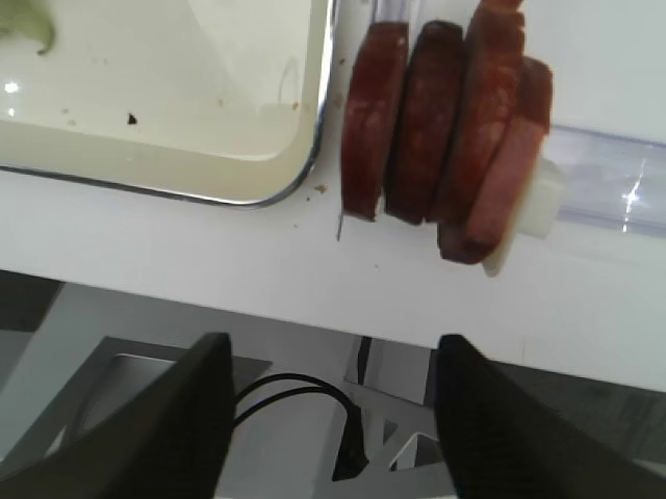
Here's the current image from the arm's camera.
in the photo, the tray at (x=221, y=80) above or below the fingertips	Above
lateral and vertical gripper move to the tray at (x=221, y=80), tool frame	Left 4.1 cm; up 5.8 cm
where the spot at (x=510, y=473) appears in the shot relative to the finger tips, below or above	Below
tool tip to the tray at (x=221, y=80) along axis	9.6 cm
